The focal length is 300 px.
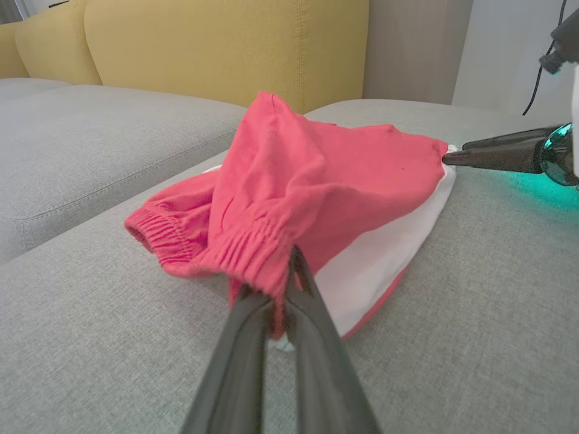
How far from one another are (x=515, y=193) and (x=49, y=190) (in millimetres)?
582

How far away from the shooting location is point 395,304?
0.570 feet

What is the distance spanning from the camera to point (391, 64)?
816 mm

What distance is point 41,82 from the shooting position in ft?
4.648

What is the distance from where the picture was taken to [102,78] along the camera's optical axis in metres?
1.252

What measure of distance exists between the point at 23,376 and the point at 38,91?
1.479 m

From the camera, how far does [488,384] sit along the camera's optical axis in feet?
0.454

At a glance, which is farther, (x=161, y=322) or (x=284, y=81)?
(x=284, y=81)

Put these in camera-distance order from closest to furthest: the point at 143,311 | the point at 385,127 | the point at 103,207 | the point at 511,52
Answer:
the point at 143,311, the point at 385,127, the point at 103,207, the point at 511,52

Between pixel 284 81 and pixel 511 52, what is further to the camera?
pixel 511 52

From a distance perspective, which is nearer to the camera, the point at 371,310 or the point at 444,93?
the point at 371,310

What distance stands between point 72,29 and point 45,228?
1288 mm

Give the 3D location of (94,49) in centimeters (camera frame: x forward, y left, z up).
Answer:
(118.5, 80.2, 69.6)

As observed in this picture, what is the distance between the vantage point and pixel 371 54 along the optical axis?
83.0 centimetres

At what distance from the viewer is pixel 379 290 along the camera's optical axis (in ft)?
0.573

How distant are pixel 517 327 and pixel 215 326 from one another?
0.169 m

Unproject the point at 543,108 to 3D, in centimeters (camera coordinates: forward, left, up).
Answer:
(82.2, -69.6, 29.7)

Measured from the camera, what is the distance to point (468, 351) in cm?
15.2

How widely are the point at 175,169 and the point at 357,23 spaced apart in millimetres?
569

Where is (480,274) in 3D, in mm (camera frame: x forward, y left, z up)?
(192, -123, -37)

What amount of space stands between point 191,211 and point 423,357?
149 millimetres

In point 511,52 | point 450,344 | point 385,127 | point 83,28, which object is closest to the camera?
point 450,344

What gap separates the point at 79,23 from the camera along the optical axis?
1.177 metres
